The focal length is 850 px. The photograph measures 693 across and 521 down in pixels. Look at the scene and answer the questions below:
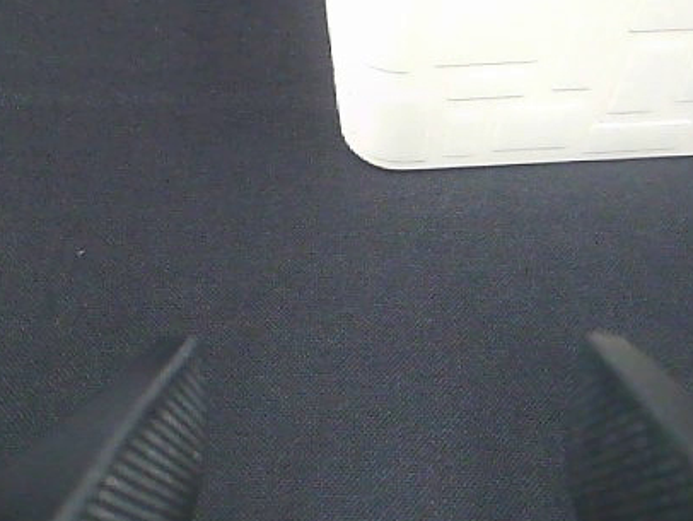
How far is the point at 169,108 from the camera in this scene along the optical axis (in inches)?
18.70

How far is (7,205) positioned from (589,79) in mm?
292

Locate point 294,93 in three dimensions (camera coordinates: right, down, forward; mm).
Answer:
(-30, -95, 481)

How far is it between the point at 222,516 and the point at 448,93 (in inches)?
7.94

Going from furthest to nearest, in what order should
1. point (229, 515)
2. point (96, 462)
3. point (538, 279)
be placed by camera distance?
point (538, 279) → point (229, 515) → point (96, 462)

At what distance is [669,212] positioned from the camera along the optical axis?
0.43m

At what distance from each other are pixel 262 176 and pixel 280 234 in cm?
3.9

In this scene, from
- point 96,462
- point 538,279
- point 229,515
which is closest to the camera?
point 96,462

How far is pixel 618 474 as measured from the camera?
108 millimetres

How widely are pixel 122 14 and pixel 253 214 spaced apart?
17.4cm

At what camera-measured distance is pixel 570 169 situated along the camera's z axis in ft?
1.47

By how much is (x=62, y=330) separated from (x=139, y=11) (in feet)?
0.71

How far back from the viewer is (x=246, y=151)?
0.46 meters

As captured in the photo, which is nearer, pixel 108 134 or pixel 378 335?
pixel 378 335

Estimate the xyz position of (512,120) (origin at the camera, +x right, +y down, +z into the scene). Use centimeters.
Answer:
(8.0, -6.7, 40.1)

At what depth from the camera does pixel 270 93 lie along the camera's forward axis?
481 millimetres

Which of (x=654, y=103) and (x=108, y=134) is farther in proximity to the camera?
(x=108, y=134)

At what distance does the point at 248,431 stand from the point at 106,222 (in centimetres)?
13.3

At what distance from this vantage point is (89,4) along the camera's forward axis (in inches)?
20.56

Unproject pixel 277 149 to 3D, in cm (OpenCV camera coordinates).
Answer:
(-3.7, -6.0, 45.9)

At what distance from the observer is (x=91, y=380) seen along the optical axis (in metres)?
0.39

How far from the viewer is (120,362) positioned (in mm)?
393

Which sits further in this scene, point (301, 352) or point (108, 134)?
point (108, 134)
